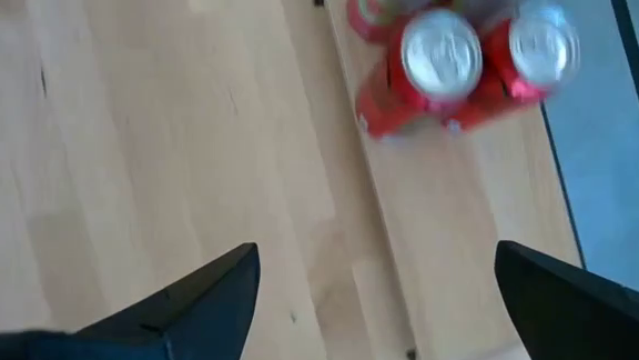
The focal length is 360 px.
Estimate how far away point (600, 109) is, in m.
1.448
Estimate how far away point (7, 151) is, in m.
0.329
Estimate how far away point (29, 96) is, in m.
0.334
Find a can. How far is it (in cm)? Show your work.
Position in the image: (423, 78)
Opposite edges: (385, 57), (460, 103)
Size in the image = sqrt((460 - 385)^2 + (103 - 57)^2) = 88 px
Actual size: about 5.7 cm
Distance from the camera = focal length * actual size / size in the image = 360 * 5.7 / 88 = 23.3 cm
